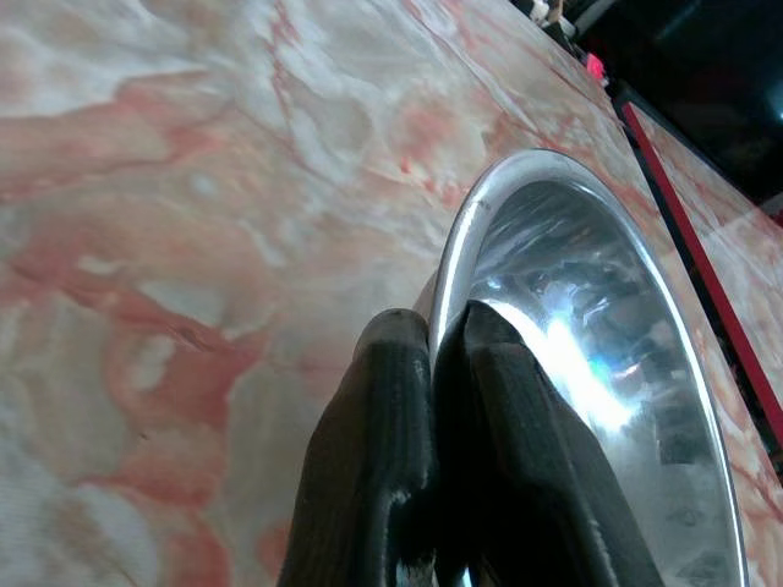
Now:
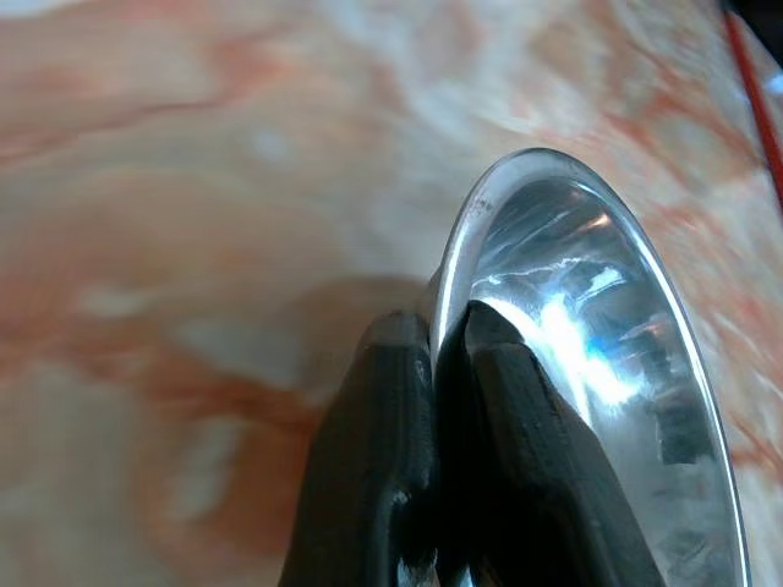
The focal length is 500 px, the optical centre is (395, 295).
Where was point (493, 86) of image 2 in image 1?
[382, 152]
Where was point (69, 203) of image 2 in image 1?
[72, 212]
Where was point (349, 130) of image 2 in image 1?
[262, 178]
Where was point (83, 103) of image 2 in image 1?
[83, 160]
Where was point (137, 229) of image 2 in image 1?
[114, 228]
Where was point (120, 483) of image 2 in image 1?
[99, 362]
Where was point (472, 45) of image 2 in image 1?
[364, 126]
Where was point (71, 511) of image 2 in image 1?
[69, 372]
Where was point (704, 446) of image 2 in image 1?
moved
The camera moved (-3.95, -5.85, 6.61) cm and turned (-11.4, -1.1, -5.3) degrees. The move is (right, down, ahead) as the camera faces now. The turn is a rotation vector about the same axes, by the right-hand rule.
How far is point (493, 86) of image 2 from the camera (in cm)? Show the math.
Match in image 1: (382, 152)
Lens distortion: small
Corrected for the turn = (382, 152) rotated by (11.4, 1.1, 5.3) degrees = (410, 36)
Parallax in x = 410 - 493 = -83 px
Pixels from centre = 410 - 395 = 15 px
Depth = (focal length · move right - pixels from centre · move ahead) / parallax = (500 · (-3.95) - 15 · 6.61) / (-83) = (-1975 - 99.15) / (-83) = -2074.15 / (-83) = 25.0 cm
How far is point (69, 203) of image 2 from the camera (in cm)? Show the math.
Match in image 1: (72, 212)
Lens distortion: small
Corrected for the turn = (72, 212) rotated by (11.4, 1.1, 5.3) degrees = (80, 75)
Parallax in y = 75 - 203 = -128 px
Pixels from centre = 75 - 295 = -220 px
Depth = (focal length · move down - pixels from centre · move ahead) / parallax = (500 · (-5.85) - (-220) · 6.61) / (-128) = (-2925 - (-1454.2)) / (-128) = -1470.8 / (-128) = 11.5 cm
